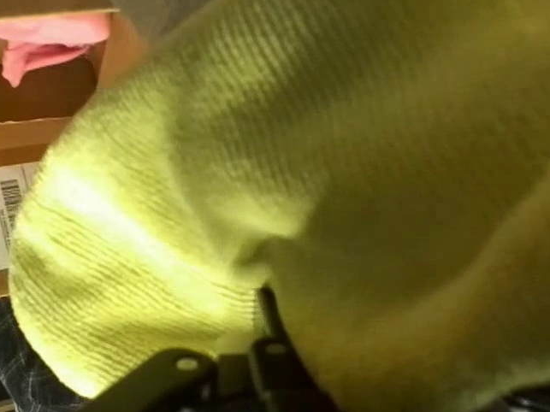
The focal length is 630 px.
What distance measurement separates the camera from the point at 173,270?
0.16 m

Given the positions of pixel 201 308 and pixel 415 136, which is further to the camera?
pixel 201 308

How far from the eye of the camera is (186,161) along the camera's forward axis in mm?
146

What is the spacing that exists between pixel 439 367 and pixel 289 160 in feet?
0.18

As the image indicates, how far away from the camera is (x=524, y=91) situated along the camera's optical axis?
0.398 feet

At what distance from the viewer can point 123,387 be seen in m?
0.11

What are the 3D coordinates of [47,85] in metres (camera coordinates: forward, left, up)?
(0.626, 0.233, 0.123)

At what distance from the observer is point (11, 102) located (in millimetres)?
603

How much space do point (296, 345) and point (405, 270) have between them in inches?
1.08

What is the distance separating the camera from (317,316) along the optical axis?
0.14 meters

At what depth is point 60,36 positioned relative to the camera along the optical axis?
50.2cm

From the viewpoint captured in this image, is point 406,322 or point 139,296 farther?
point 139,296

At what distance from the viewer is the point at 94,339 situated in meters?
0.16

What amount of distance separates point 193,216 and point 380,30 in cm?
5.9

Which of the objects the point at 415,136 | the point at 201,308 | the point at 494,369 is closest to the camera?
the point at 494,369

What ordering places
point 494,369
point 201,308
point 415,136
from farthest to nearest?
point 201,308, point 415,136, point 494,369

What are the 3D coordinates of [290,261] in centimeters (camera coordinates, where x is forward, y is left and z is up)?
(14.6, -0.3, -1.3)

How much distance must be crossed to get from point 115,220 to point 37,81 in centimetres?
52.5

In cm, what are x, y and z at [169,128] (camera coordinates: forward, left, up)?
(14.5, 2.5, 1.8)

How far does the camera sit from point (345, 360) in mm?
122

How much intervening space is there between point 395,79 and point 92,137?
0.229 feet

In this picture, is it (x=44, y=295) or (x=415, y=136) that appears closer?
(x=415, y=136)

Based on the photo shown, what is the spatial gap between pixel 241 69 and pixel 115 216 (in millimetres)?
50
